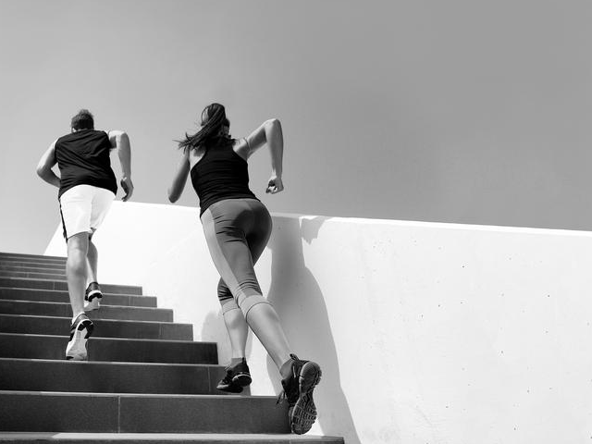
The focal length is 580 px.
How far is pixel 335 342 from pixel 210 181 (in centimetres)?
94

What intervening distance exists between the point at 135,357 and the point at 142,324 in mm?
436

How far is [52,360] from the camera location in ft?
8.39

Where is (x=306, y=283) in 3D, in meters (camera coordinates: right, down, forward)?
(0.04, 0.27, 2.57)

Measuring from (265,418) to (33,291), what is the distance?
2341 mm

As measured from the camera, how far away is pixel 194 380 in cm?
275

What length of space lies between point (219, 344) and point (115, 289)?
1740 mm

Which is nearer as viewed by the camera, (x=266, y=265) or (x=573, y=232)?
(x=573, y=232)

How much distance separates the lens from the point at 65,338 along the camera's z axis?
2856 mm

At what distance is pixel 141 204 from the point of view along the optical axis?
222 inches

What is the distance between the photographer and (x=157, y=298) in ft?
14.2

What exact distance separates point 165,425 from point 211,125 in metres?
1.43

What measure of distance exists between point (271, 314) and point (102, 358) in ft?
3.72

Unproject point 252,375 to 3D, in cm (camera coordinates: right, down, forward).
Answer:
(-22, 76, 290)

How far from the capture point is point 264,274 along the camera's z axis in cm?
292

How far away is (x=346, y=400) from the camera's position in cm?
227

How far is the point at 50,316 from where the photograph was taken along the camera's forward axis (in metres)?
3.42

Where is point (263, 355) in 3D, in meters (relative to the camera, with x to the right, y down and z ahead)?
(-0.16, 0.64, 2.79)

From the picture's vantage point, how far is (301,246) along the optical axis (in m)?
2.64
